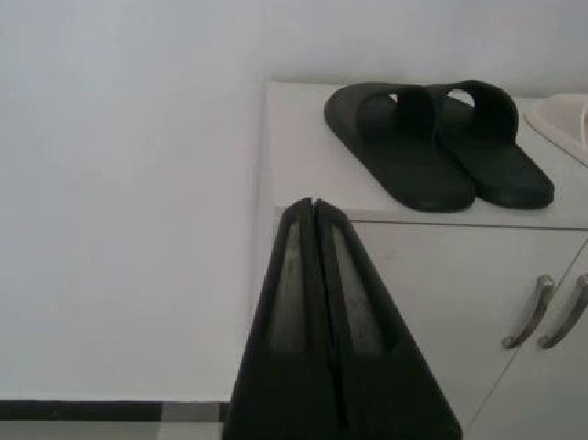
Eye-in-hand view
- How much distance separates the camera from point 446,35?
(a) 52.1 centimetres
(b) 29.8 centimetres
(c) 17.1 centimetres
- (a) 52.1 centimetres
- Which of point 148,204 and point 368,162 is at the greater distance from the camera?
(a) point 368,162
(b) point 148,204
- (b) point 148,204
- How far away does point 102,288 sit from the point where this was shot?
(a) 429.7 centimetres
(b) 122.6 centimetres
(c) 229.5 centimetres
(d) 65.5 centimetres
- (d) 65.5 centimetres
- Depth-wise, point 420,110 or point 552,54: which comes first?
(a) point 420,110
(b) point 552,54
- (a) point 420,110
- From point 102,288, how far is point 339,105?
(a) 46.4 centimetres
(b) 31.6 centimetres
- (a) 46.4 centimetres
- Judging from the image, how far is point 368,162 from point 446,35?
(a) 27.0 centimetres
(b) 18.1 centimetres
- (a) 27.0 centimetres
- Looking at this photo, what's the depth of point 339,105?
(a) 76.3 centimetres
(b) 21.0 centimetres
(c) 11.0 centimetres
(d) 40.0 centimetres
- (d) 40.0 centimetres
